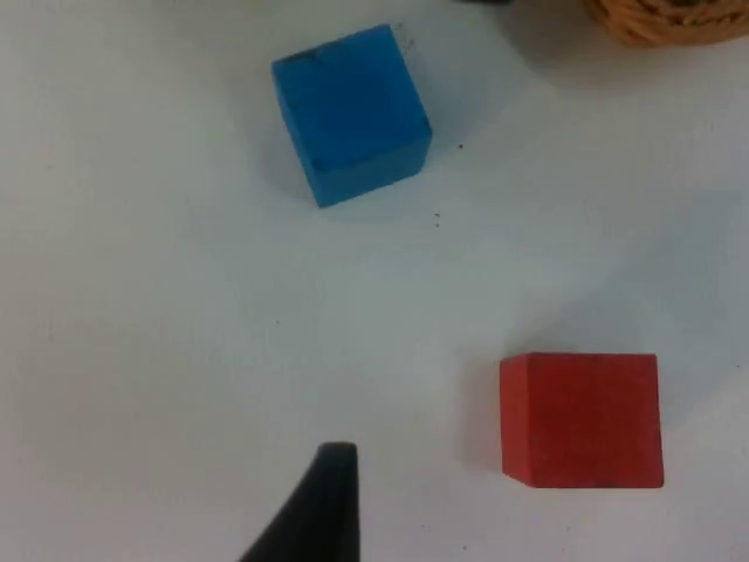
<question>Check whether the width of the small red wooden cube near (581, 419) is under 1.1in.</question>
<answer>no</answer>
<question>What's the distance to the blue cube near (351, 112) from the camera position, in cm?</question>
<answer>27.9cm</answer>
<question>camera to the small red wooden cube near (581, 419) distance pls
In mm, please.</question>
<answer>262mm</answer>
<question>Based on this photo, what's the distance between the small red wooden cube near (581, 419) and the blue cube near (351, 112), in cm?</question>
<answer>14.4cm</answer>
